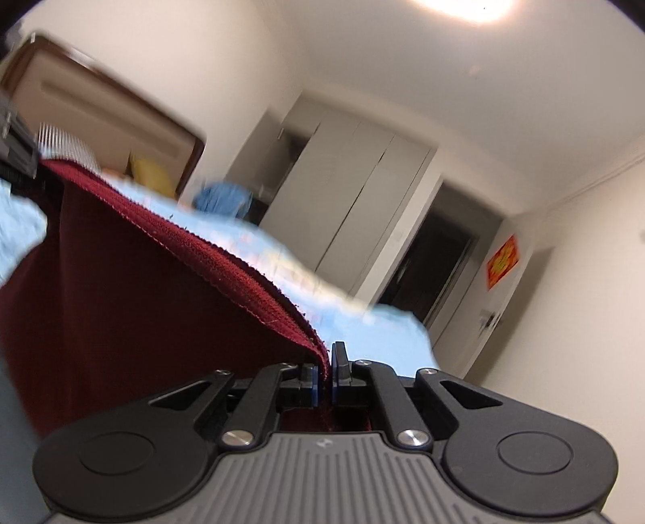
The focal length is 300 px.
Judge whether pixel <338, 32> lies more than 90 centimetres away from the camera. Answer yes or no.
yes
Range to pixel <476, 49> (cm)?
148.5 centimetres
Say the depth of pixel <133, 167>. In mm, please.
1579 millimetres
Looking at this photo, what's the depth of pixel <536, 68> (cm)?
127.0 centimetres
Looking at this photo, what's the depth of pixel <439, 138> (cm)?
288.9 centimetres
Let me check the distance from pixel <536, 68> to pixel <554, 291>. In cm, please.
169.0 centimetres
